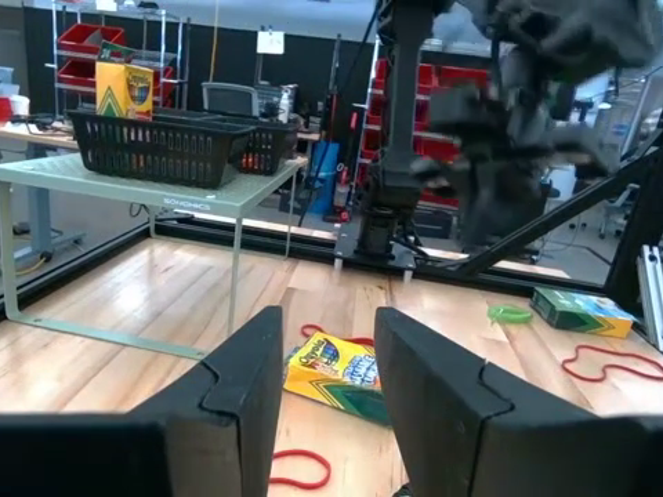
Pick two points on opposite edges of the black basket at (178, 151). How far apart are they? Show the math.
Actual span ≈ 5.5 cm
Edge pixels: (153, 180), (161, 118)
Apparent span = √((161 − 153)² + (180 − 118)²) = 63 px
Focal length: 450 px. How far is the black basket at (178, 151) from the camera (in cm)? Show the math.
Distance from the camera = focal length × actual span / apparent span = 450 × 5.5 / 63 = 39.3 cm
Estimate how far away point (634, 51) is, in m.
0.334
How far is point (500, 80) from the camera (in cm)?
39.5
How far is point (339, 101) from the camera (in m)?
3.766
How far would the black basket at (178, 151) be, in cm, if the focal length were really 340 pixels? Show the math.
Distance from the camera = focal length × actual span / apparent span = 340 × 5.5 / 63 = 29.7 cm
